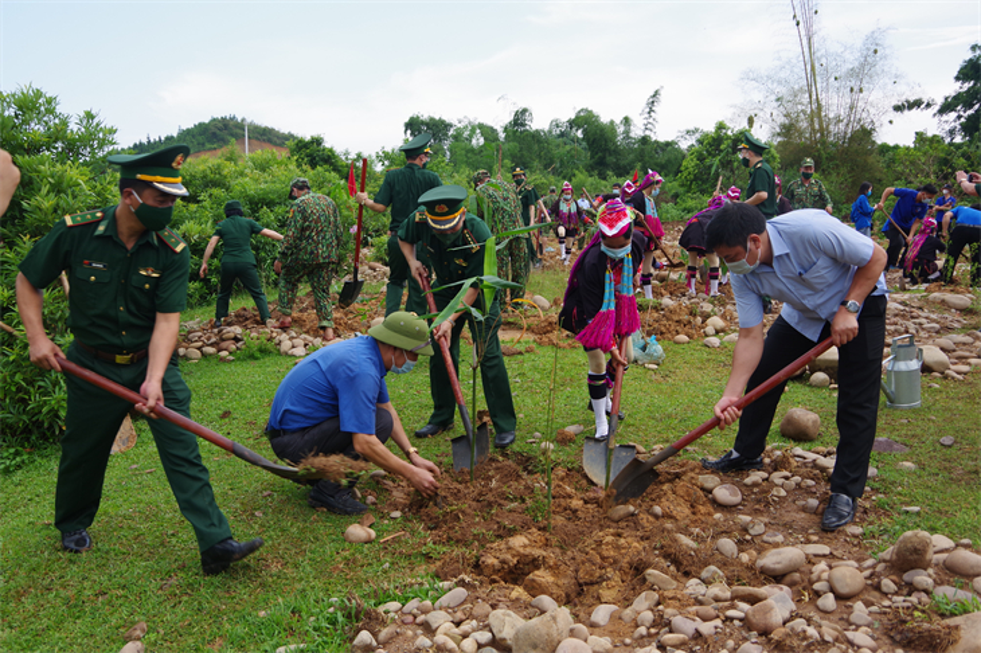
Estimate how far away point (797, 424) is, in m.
4.363
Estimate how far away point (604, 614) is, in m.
2.599
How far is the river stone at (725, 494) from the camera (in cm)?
355.3
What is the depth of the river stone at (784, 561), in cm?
283.4
